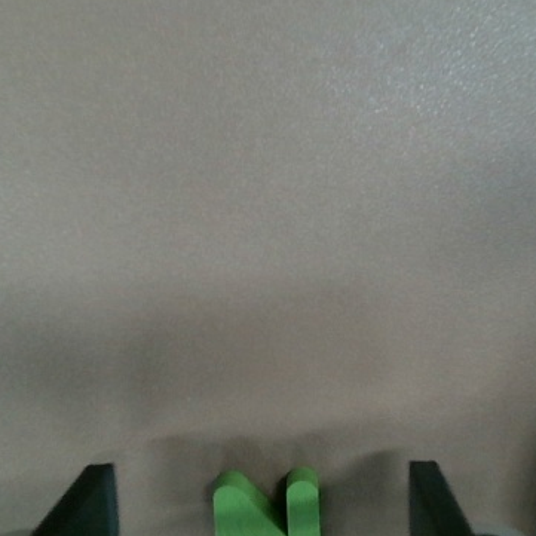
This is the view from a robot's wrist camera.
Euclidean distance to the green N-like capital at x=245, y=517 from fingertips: 0.01m
